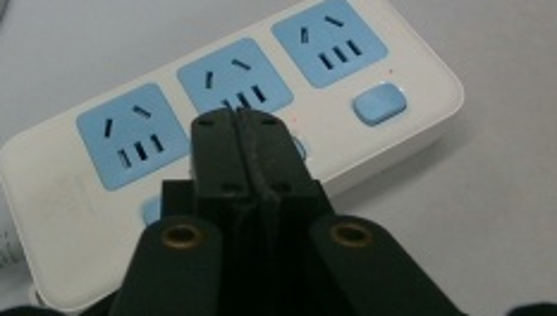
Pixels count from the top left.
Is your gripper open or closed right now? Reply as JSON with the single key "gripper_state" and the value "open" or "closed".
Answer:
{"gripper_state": "closed"}
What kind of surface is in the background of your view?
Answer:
It is a plain, light grey surface.
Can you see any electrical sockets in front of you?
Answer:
Yes, there are electrical sockets in view.
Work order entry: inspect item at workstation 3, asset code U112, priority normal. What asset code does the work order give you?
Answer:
Asset code U112
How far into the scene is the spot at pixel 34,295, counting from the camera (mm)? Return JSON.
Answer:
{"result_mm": 185}
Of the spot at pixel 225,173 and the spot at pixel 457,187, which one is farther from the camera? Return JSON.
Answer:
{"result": "spot at pixel 457,187"}
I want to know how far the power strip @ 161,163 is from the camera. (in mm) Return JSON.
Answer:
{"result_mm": 181}
